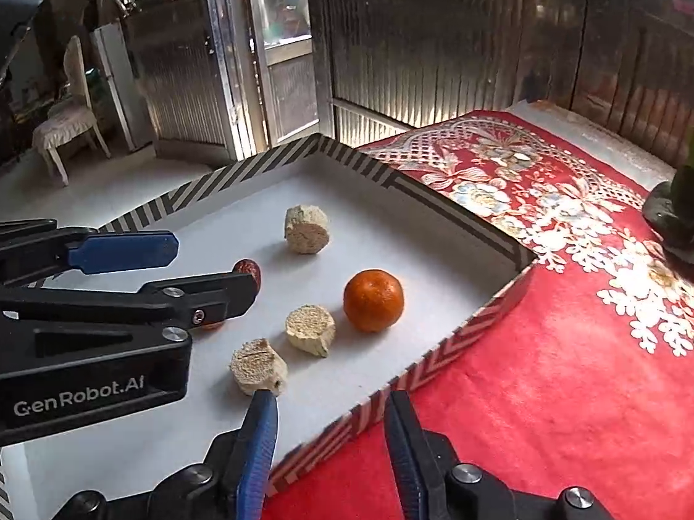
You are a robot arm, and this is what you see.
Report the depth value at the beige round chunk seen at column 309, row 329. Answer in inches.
Estimated at 7.8 inches.
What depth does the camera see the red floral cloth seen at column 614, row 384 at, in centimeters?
The red floral cloth seen at column 614, row 384 sits about 17.4 centimeters away.
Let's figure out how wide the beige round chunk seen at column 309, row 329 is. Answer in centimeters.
About 2.8 centimeters, judging by the image.
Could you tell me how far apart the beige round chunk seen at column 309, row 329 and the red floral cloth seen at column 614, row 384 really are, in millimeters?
Looks like 185 millimeters.
